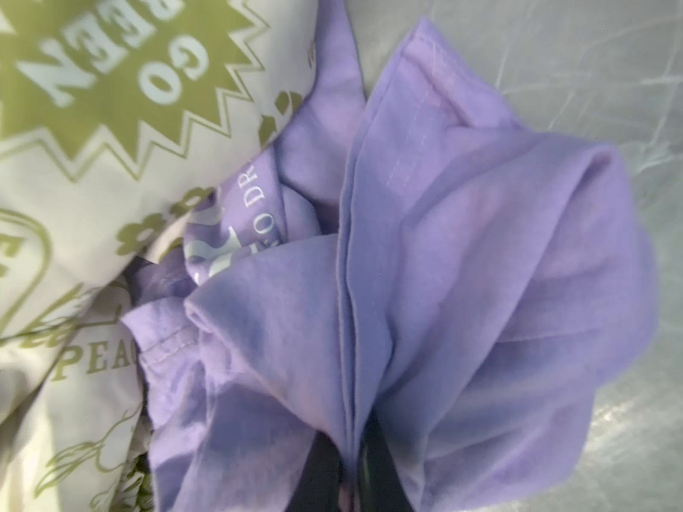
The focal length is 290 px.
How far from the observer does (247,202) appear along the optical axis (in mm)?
119

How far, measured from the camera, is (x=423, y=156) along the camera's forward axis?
109 mm

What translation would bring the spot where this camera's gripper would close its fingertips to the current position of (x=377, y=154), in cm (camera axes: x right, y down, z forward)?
(1.2, -8.4, 1.2)

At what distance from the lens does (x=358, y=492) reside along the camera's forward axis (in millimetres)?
72

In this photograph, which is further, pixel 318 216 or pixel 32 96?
pixel 318 216

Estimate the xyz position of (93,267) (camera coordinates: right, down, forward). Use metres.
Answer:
(-0.077, 0.003, 0.091)

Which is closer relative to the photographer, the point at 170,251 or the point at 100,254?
the point at 100,254

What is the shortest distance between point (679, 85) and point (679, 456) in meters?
0.116

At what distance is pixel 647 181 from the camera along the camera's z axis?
3.79 inches

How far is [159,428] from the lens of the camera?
0.118m

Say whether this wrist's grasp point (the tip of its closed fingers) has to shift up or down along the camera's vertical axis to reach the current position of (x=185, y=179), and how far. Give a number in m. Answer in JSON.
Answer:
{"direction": "up", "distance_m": 0.072}

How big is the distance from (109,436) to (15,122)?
114 mm

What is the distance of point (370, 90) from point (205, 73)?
7.3 centimetres

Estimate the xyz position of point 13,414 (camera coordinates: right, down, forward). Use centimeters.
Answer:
(-12.1, 5.5, 11.2)

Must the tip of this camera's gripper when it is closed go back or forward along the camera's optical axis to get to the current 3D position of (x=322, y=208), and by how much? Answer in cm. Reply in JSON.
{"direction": "forward", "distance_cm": 2.6}

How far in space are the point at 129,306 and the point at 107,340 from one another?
0.019 meters

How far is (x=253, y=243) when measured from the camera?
118mm

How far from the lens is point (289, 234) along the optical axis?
0.118 metres

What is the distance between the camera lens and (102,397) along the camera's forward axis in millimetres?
121

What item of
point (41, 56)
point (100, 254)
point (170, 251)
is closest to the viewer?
point (41, 56)

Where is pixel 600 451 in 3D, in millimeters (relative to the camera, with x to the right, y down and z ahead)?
(91, 64, 100)

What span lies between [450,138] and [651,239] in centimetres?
7.6

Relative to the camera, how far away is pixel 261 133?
11.1 centimetres

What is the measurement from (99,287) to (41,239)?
2.9cm

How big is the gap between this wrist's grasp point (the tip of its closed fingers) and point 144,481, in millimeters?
139

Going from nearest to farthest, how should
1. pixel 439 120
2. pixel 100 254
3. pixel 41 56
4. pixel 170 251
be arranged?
pixel 41 56, pixel 100 254, pixel 439 120, pixel 170 251

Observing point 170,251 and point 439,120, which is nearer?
point 439,120
